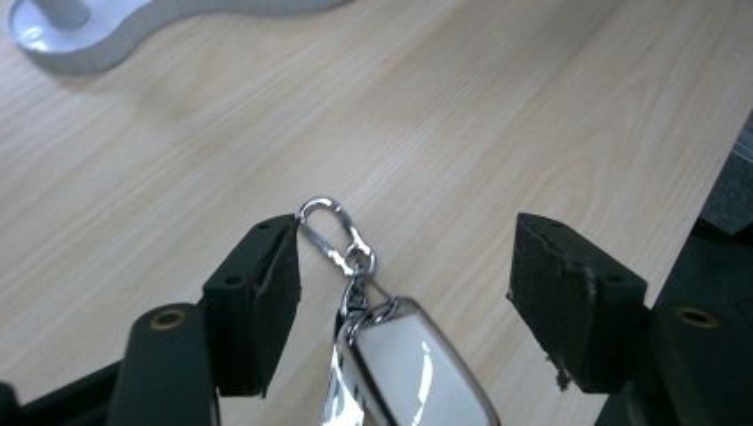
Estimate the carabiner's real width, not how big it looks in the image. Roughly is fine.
2 cm
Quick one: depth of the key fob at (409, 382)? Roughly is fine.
14 cm
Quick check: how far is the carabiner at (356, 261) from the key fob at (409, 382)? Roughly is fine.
6 cm
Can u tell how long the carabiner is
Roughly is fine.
5 cm
